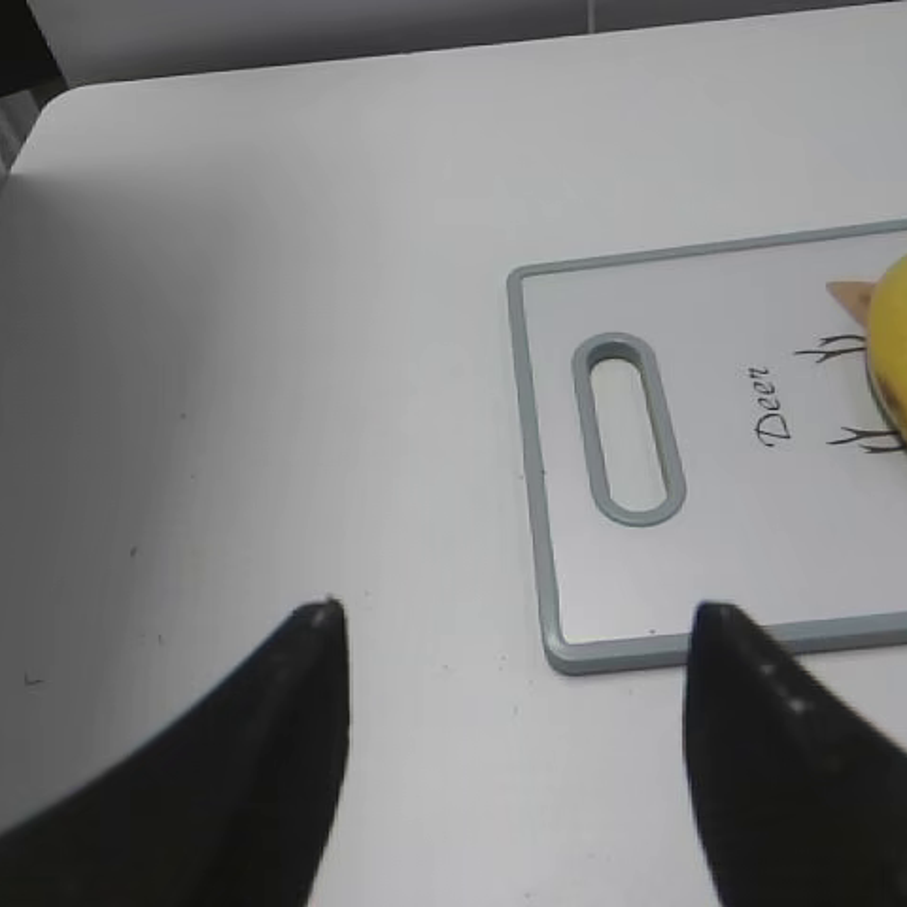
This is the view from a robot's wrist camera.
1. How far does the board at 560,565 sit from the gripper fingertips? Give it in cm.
25.6
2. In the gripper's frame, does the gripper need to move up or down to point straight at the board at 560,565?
down
